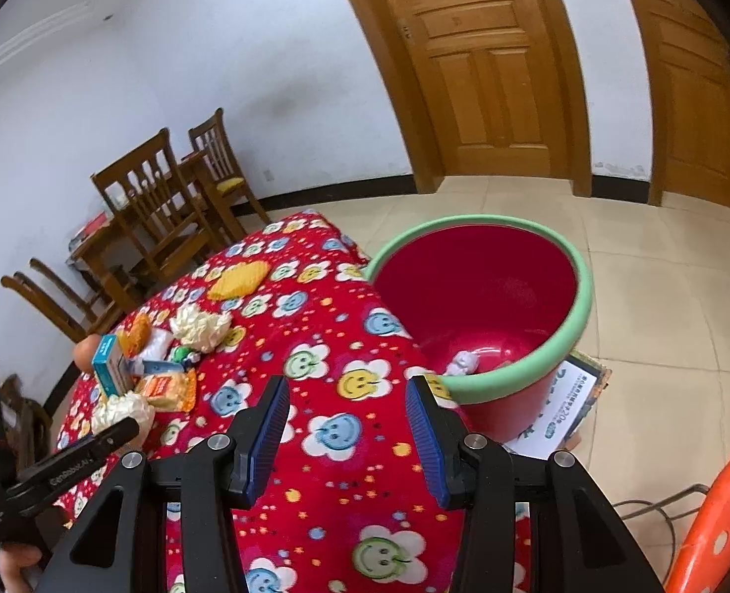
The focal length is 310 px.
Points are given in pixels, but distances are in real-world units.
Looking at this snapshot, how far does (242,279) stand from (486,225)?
30.8 cm

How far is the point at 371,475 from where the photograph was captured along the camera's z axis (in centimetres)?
15.0

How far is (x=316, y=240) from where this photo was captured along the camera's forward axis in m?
0.390

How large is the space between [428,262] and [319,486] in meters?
0.306

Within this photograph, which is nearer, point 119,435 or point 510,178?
point 119,435

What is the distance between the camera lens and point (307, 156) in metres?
1.836

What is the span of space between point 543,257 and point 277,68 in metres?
1.846

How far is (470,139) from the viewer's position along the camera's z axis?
150.5 centimetres

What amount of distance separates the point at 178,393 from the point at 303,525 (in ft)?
0.567

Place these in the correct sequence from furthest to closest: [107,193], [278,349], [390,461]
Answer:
[107,193] → [278,349] → [390,461]

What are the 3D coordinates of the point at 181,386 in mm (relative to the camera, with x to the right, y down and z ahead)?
(-173, 84, 242)

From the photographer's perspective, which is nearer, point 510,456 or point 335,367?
point 510,456

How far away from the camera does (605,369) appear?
37.6 centimetres

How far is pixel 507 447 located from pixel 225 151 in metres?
1.938

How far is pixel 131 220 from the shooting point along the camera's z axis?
960mm

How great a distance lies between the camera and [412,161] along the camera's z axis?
155.3cm

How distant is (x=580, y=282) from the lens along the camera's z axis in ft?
0.715

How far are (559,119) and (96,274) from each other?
229.4 cm

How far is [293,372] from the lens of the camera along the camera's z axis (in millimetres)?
230

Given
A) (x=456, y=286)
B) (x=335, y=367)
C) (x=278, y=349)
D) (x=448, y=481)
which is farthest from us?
(x=456, y=286)

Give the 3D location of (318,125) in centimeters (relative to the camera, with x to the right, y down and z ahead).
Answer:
(-26.6, -102.9, 162.3)

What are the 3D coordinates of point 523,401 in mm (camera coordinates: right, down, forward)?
(169, 109, 280)

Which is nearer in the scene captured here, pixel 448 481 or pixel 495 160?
pixel 448 481
